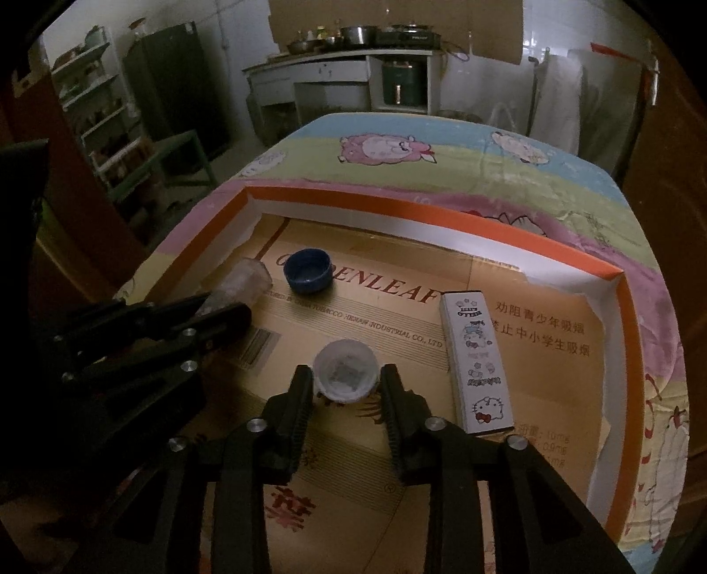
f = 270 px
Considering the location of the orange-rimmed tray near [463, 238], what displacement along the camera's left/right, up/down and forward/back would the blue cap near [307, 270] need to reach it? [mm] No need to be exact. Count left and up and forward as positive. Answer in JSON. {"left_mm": -99, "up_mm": 21, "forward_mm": -10}
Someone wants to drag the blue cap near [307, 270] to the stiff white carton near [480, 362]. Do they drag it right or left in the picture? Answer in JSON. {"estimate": "right"}
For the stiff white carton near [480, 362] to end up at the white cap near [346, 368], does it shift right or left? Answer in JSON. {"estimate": "left"}
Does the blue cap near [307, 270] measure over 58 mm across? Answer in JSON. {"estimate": false}
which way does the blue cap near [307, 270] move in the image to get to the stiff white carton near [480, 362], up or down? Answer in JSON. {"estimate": "down"}
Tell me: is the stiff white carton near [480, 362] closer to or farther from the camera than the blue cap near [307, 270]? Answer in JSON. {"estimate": "closer"}
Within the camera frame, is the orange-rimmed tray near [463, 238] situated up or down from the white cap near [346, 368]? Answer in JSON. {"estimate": "up"}
